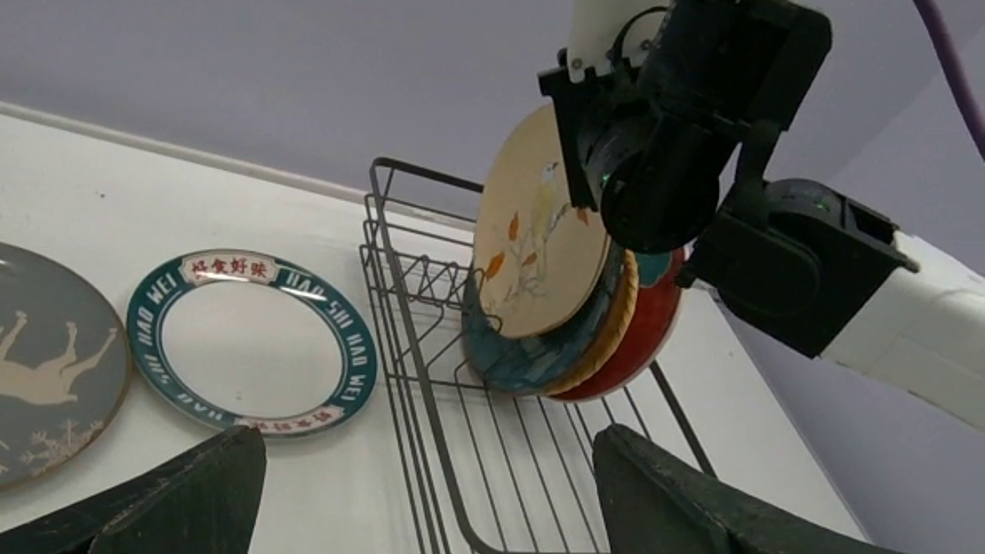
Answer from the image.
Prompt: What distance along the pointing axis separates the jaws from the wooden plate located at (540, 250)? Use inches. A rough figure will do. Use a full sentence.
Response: To be level with the wooden plate located at (540, 250), the gripper must still advance 13 in.

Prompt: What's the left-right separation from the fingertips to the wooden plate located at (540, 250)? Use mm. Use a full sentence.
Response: The lateral shift required before the jaws line up with the wooden plate located at (540, 250) is 79 mm right.

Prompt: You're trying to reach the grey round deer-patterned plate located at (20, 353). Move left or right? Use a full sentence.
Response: Aligning the TCP with the grey round deer-patterned plate located at (20, 353) requires a shift to the left.

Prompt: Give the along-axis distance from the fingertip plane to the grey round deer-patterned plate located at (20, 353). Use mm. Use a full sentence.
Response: Measured along the approach axis, the fingertips are short of the grey round deer-patterned plate located at (20, 353) by 201 mm.

